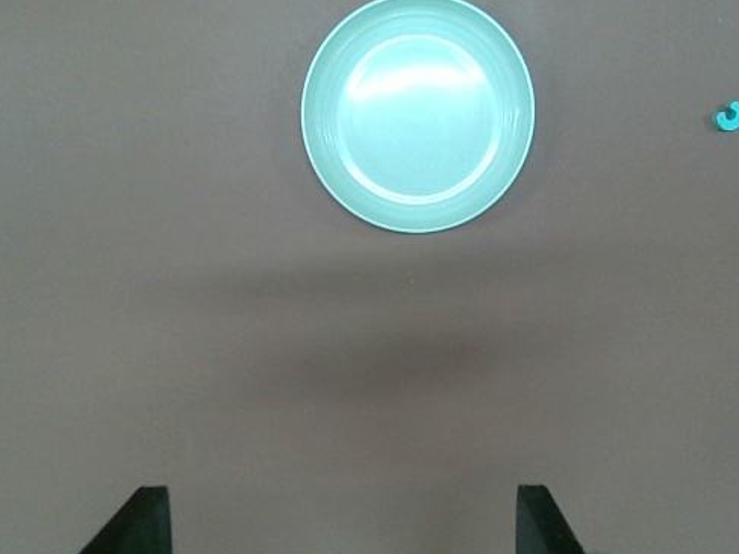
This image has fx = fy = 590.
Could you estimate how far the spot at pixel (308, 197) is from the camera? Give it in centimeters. Approximately 53.7 centimeters.
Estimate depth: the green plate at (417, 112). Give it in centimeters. Approximately 51.3 centimeters.
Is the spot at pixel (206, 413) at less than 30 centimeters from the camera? No.
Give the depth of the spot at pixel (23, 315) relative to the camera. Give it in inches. Approximately 22.5 inches.
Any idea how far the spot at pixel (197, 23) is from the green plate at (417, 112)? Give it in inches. Approximately 8.0 inches.
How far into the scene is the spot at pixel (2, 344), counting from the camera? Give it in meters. Approximately 0.580 meters.
